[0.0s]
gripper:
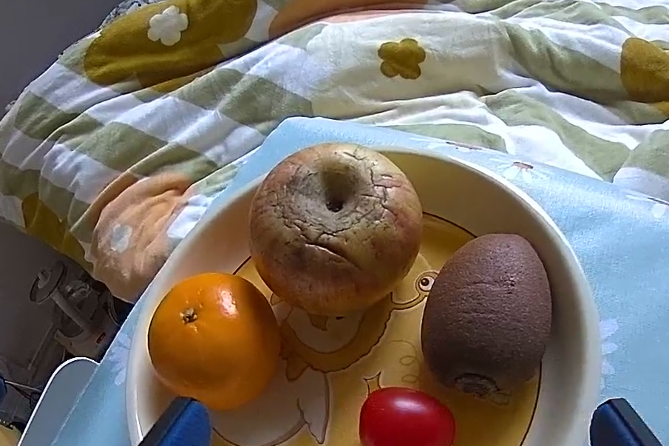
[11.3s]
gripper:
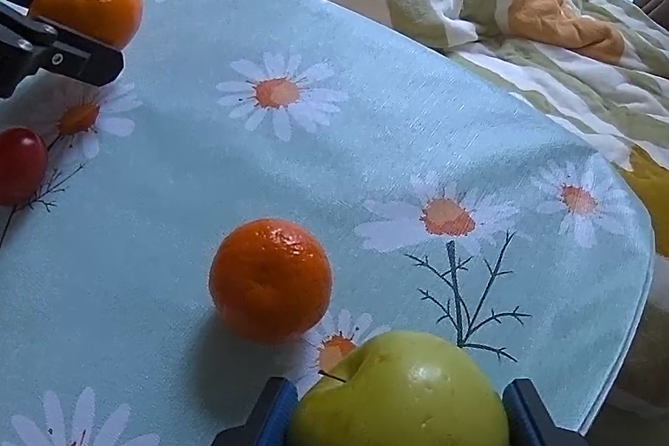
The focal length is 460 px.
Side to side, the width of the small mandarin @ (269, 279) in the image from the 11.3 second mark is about 0.037 m.
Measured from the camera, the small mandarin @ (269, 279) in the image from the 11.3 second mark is 0.121 m away.
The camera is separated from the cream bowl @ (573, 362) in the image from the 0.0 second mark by 0.152 m.
